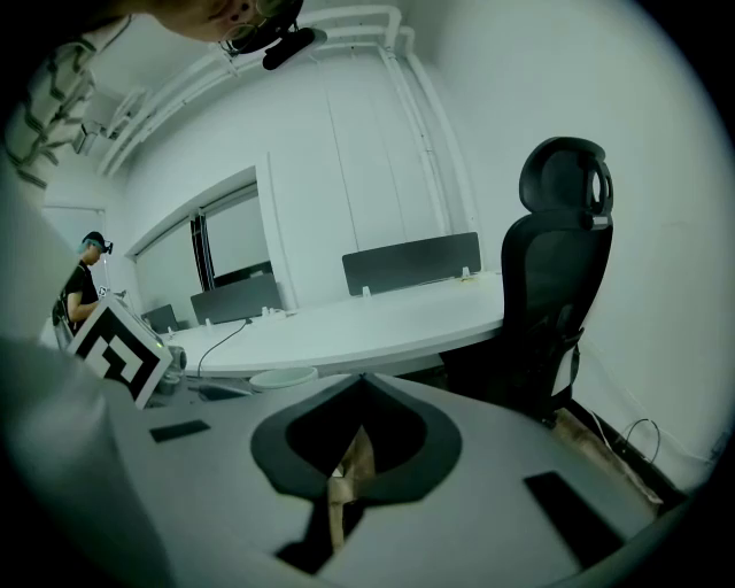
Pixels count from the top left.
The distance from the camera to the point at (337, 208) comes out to 99 centimeters.
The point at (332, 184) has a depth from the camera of 97 centimeters.
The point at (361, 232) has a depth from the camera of 102 centimeters.
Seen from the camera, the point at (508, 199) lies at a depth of 77 centimeters.
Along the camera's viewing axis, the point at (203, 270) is 120 centimeters out.
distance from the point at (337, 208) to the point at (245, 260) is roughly 85 centimeters
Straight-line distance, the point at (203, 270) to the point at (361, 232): 141 centimeters.
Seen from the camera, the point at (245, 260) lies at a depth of 122 centimeters.
